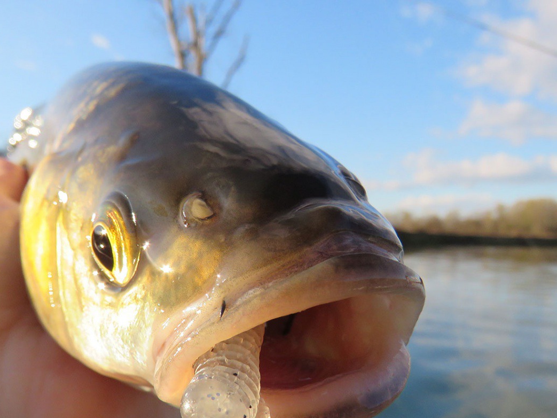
how far is it point <265, 197> to the fish near <209, 247>
Use centimeters. Answer: It comes to 1.1 centimetres.
Need depth of the fish from the camera. Use centimeters. Answer: It's roughly 9.4 centimetres from the lens.
Any idea how far point <246, 347> is from point <174, 247> in centimeters? Answer: Somewhere around 1.8 centimetres.
Distance of point <265, 197> from the lens in centimeters? Answer: 9.5 centimetres or so.
Checking: how far is point <153, 211> from my camera right now in centimeters? Answer: About 10.2 centimetres.
Would you say point <174, 247> sits under 7 centimetres away from the camera? Answer: No.
what depth is point <246, 347> at
Use centimeters. Answer: It's roughly 9.2 centimetres from the lens.
